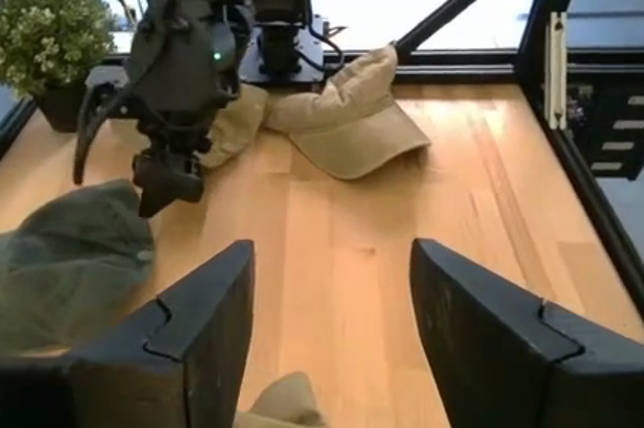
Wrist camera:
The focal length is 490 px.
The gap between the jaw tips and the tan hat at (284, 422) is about 14 cm.
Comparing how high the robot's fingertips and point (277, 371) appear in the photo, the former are higher.
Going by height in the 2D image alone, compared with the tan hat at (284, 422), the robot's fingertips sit higher.
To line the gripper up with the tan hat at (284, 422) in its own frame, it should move 1 cm left and 12 cm down.
